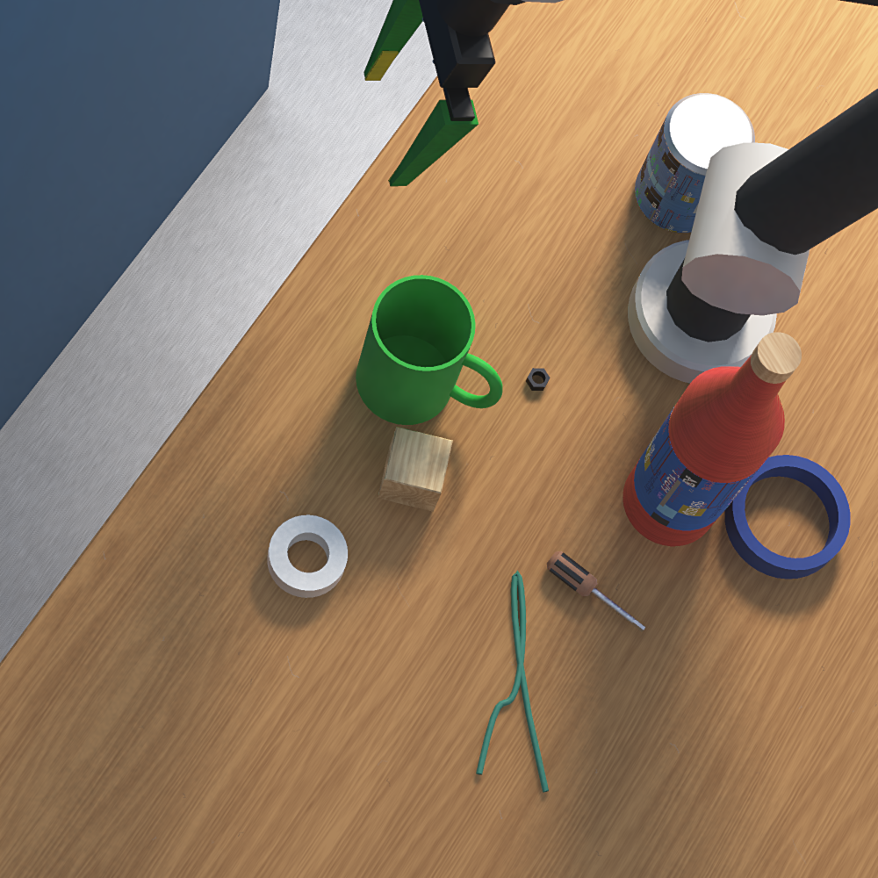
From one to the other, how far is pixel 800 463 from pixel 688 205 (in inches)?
8.90

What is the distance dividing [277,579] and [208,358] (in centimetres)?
98.0

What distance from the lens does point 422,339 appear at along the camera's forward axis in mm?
1713

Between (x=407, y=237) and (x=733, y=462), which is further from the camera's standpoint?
(x=407, y=237)

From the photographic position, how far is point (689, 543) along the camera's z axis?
1.69 meters

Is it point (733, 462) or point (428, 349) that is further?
point (428, 349)

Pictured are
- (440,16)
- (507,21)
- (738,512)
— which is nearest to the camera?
(440,16)

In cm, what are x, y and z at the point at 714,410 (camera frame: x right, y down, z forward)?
(19.1, -2.0, 149.2)

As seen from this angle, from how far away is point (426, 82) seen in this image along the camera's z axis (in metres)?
2.74

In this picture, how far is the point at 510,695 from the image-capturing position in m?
1.62

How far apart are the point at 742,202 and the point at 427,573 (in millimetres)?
369

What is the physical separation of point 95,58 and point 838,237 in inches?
28.60

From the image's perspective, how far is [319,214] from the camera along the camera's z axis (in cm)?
265.5

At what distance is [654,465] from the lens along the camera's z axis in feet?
5.24

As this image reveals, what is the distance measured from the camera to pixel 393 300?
1.64 metres

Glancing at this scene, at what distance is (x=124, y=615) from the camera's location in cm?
160.5

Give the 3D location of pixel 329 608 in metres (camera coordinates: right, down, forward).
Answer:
(-0.083, 0.129, 1.629)
